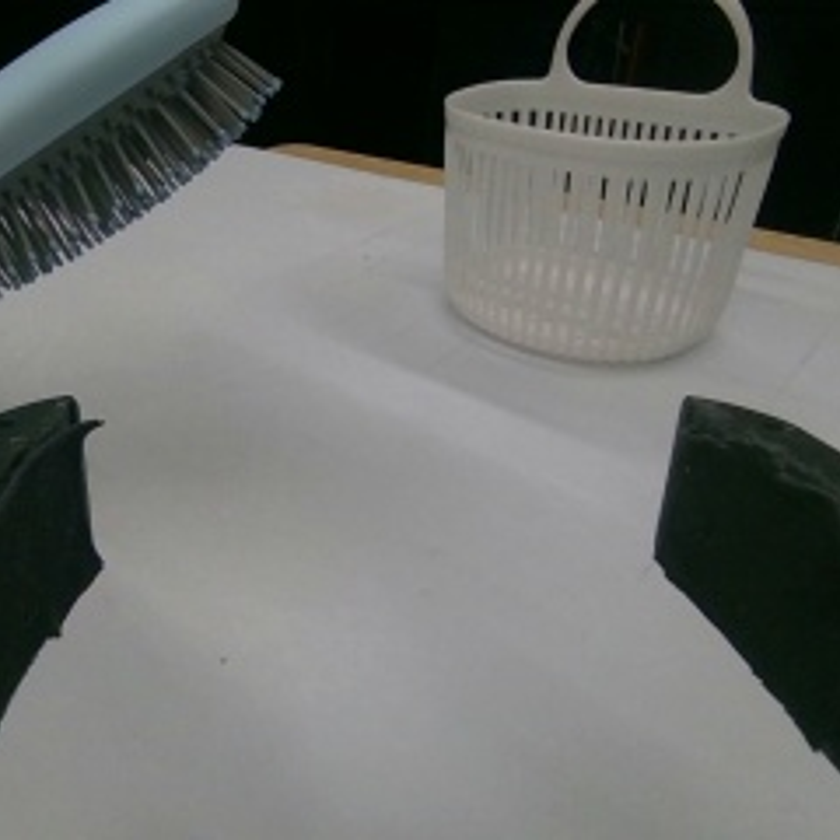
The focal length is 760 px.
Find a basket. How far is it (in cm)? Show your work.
Location: (607, 180)
Endpoints: (446, 180), (764, 180)
Span in the image = 764 − 446 = 318 px
True span ≈ 12.2 cm
Depth = focal length × true span ÷ span in the image = 760 × 12.2 ÷ 318 = 29.2 cm
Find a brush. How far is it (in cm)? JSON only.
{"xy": [71, 145], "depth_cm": 17.3}
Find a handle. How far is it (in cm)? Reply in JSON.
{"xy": [733, 89], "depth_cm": 30.8}
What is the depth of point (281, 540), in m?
0.238
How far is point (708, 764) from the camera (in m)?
0.170
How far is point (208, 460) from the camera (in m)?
0.276
